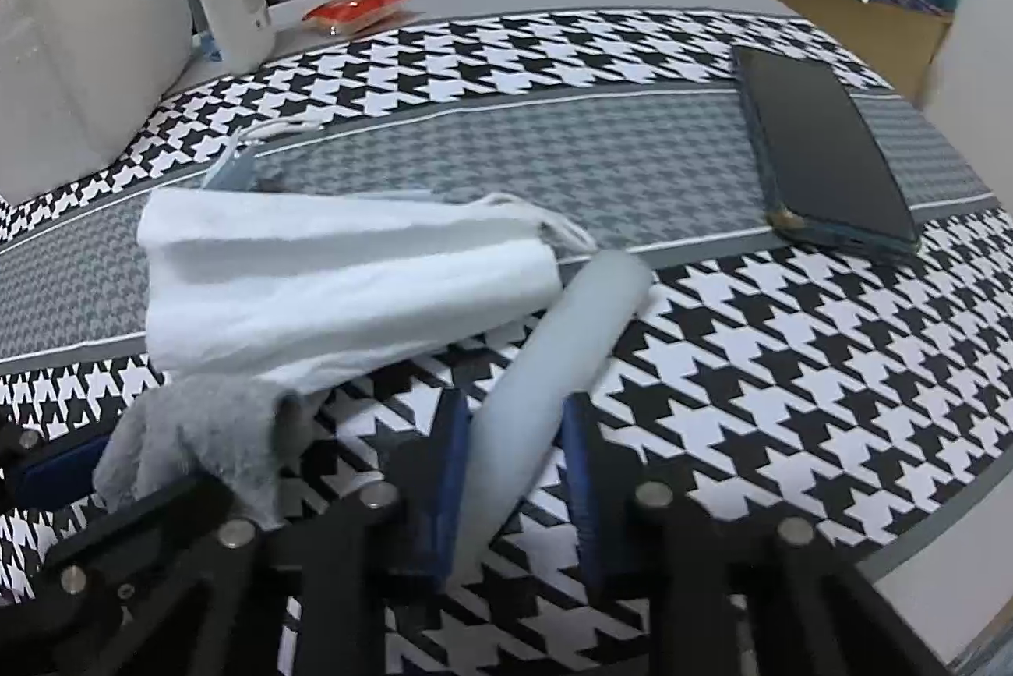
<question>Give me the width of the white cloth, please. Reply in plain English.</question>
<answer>That'd be about 4.8 centimetres.</answer>
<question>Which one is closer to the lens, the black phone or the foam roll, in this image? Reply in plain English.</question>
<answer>The foam roll, I think.</answer>
